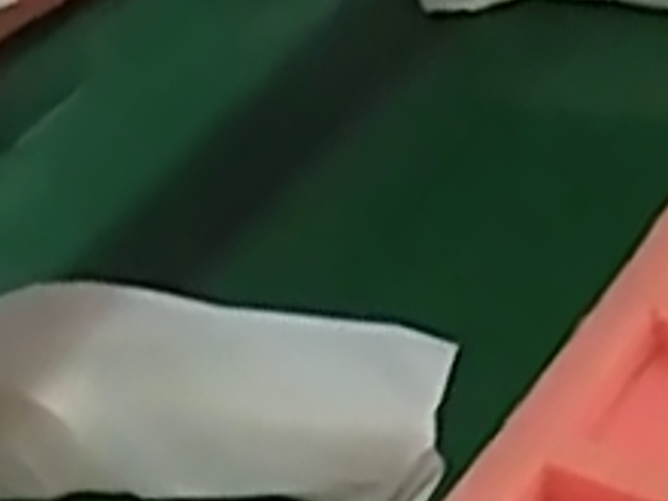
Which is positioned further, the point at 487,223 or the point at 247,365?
the point at 487,223

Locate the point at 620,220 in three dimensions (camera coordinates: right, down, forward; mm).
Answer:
(129, -14, 803)

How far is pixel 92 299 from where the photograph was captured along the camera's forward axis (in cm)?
58.7

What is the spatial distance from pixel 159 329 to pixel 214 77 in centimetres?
46.0

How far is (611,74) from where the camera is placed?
820 mm

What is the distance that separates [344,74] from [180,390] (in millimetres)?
247

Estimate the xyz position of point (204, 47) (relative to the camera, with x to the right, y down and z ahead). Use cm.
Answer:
(-7.5, -11.8, 100.4)

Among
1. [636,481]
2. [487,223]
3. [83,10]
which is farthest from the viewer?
[83,10]

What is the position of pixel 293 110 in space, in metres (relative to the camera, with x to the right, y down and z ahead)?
(-0.018, -0.061, 0.766)

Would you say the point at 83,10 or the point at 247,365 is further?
the point at 83,10

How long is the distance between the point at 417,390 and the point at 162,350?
3.34 inches

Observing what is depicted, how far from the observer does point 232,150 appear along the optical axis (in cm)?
75.3

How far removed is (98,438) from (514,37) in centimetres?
32.8

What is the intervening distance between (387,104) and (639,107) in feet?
0.397

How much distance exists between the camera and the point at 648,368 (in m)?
0.607

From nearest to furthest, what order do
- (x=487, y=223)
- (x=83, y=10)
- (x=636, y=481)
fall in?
(x=636, y=481) < (x=487, y=223) < (x=83, y=10)

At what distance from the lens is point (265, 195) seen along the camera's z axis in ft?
2.469

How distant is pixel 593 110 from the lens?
0.816 metres

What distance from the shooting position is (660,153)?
0.819 meters

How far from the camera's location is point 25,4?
2.669 ft

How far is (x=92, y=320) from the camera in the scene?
58.2cm

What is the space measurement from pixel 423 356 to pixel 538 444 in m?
0.047
